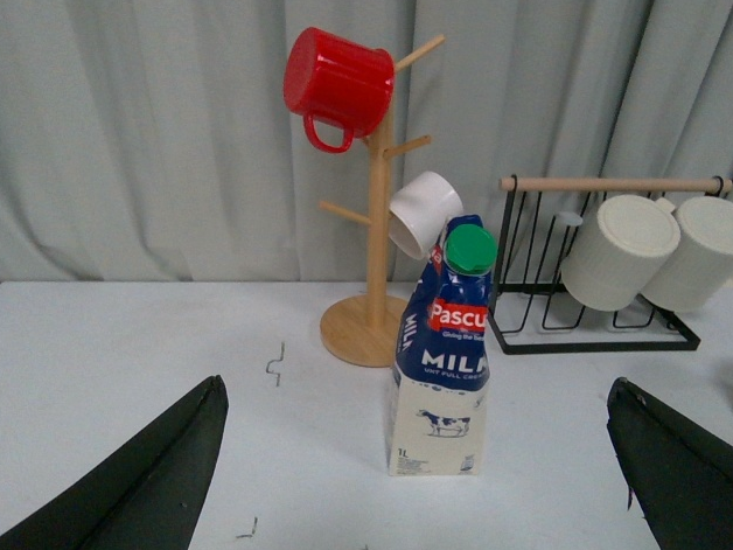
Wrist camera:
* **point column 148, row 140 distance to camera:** 51.2 cm.
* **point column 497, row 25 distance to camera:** 45.4 cm.
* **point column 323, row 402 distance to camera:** 44.8 cm.
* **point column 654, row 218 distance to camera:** 44.2 cm.
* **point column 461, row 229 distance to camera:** 29.0 cm.
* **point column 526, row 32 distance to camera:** 47.2 cm.
